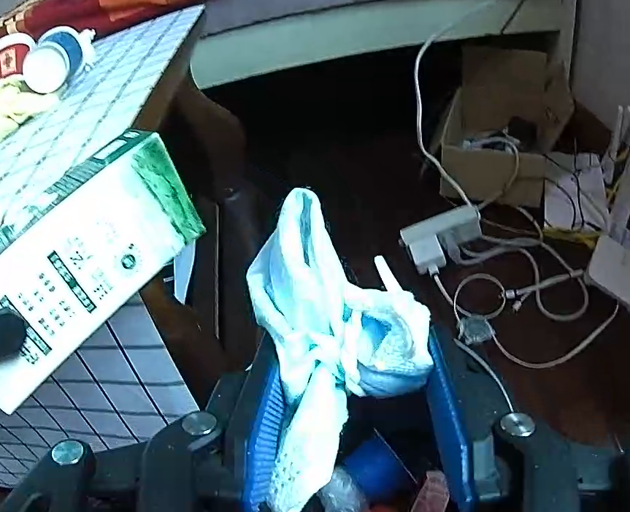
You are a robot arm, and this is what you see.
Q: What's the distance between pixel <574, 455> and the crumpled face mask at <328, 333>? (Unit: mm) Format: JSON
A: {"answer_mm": 62}
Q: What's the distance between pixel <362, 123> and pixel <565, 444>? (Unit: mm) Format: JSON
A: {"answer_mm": 1062}
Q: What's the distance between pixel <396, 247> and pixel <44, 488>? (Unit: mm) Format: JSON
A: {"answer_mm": 737}
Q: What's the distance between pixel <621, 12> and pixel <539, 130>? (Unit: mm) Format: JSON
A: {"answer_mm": 307}
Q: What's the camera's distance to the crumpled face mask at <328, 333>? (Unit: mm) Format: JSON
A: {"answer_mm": 107}
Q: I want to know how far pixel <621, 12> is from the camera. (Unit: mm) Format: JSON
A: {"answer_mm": 595}
